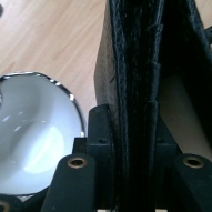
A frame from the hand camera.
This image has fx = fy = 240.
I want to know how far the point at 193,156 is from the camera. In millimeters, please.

about 77 millimeters

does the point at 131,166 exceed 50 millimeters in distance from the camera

yes

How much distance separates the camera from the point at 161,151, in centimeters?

about 8.0 centimeters

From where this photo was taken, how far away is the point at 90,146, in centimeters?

about 8.2 centimeters

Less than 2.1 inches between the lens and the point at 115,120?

no

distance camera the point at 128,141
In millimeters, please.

about 81 millimeters

